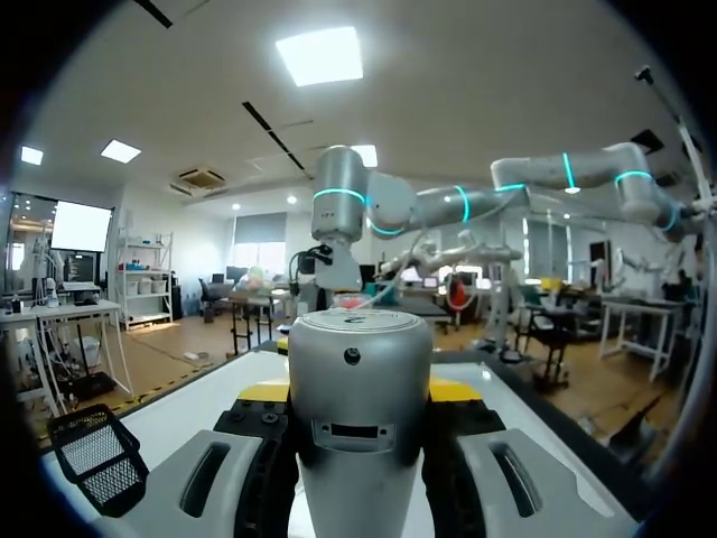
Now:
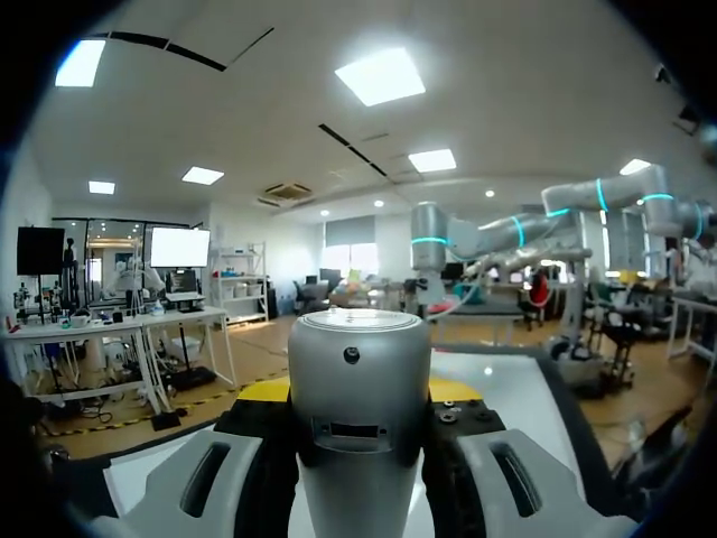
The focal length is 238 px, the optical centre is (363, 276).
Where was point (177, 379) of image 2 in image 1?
[79, 387]
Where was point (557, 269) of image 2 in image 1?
[473, 275]
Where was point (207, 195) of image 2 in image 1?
[122, 175]
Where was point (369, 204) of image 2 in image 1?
[282, 200]
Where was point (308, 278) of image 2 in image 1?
[214, 276]
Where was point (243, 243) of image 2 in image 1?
[151, 234]
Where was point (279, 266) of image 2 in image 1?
[186, 261]
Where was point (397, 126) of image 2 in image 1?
[324, 113]
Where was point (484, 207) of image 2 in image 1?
hidden
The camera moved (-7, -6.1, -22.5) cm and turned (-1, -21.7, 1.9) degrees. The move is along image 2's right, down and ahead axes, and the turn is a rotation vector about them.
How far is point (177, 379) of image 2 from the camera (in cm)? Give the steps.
Same point in image 1: (79, 387)
Lens distortion: too large to triangulate
Depth by eye ≈ 158.5 cm
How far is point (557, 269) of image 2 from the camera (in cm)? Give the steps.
Same point in image 1: (473, 275)
Lens distortion: too large to triangulate
Depth by eye ≈ 384.5 cm
